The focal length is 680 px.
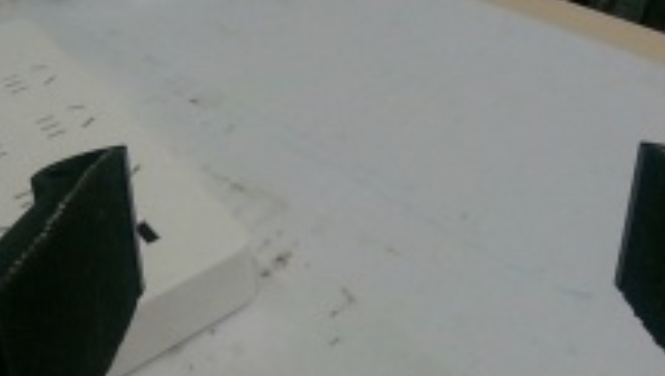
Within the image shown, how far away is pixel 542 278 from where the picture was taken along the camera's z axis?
0.881ft

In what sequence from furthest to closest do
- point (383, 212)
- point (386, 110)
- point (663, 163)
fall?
point (386, 110), point (383, 212), point (663, 163)

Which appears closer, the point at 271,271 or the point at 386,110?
the point at 271,271

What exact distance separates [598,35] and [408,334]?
28.5 cm

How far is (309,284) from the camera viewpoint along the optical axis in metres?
0.262

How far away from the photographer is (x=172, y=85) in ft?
1.211

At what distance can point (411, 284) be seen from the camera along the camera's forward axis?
26.4 cm

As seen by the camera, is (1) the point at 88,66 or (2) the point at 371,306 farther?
(1) the point at 88,66

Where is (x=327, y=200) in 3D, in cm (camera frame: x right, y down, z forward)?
(-0.2, 0.6, 30.0)

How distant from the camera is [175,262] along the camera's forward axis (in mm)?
230

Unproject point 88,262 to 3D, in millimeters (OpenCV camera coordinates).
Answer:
(-34, 10, 92)

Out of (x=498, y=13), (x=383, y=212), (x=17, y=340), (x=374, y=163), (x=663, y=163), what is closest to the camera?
(x=17, y=340)

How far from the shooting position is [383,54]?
0.400 metres

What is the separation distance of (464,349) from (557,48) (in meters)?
0.238

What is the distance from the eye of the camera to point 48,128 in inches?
11.25

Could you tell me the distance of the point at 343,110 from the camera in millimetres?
354

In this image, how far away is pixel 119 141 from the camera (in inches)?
11.04

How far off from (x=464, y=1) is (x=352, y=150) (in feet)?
0.594

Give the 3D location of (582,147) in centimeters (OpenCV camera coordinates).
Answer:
(12.3, -2.0, 33.5)

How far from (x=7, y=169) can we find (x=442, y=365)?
0.183m

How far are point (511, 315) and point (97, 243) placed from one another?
19.1cm

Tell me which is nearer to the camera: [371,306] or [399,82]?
[371,306]

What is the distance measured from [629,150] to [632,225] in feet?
0.800
